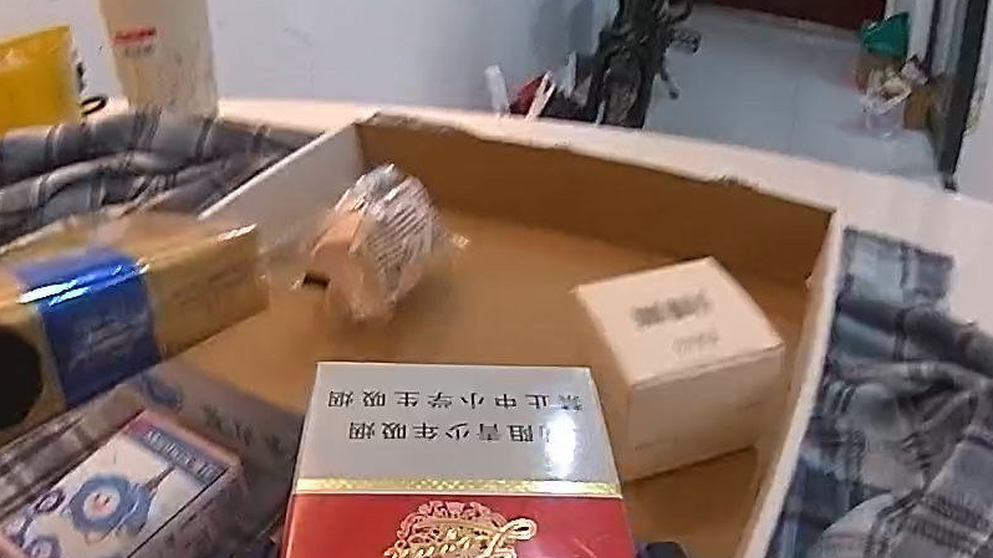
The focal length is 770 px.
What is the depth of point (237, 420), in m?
0.23
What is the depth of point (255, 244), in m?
0.17
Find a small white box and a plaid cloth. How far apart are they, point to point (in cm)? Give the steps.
Small white box: pixel (686, 356), depth ≈ 21.2 cm
Plaid cloth: pixel (955, 474), depth ≈ 19.8 cm
Difference across the image ≈ 9.6 cm
Depth difference = 21.2 − 19.8 = 1.4 cm
Straight-line distance = √(difference across the image² + depth difference²) = √(9.6² + 1.4²) = 9.7 cm
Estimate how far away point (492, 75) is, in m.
1.52
